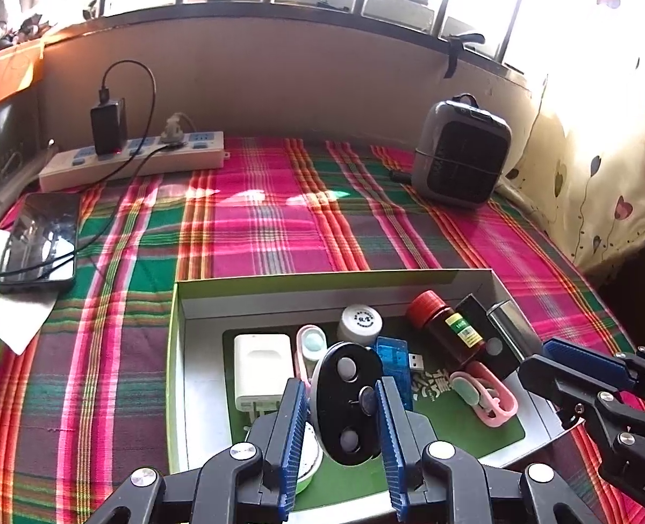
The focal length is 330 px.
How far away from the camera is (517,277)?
0.320 m

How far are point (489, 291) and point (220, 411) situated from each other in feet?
0.736

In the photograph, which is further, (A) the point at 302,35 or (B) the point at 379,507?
(A) the point at 302,35

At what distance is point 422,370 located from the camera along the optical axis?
0.651 feet

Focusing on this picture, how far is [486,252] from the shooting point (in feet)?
1.133

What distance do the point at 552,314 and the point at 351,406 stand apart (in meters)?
0.292

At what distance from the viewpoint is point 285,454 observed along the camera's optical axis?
0.242 ft

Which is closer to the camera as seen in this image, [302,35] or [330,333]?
[330,333]

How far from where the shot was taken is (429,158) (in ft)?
1.240

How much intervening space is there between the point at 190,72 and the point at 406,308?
18.49 inches

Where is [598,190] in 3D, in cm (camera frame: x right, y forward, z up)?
(51.2, 45.4, 15.5)

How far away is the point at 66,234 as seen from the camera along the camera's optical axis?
0.240 m

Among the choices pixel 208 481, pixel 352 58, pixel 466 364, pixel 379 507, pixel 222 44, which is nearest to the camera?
pixel 208 481

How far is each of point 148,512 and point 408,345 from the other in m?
0.199

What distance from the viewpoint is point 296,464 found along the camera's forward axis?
0.080m

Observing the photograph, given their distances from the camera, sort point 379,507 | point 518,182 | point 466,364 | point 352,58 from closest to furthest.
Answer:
point 379,507, point 466,364, point 352,58, point 518,182

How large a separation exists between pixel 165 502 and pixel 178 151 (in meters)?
0.383

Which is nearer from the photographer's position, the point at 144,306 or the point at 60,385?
the point at 60,385

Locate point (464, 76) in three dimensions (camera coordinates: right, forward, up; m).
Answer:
(0.246, 0.489, 0.343)

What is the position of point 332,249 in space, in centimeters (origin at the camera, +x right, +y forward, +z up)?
(0.9, 29.4, 1.1)

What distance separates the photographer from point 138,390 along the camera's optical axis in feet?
0.538

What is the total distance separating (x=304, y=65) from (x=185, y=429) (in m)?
0.506

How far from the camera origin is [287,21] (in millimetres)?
410
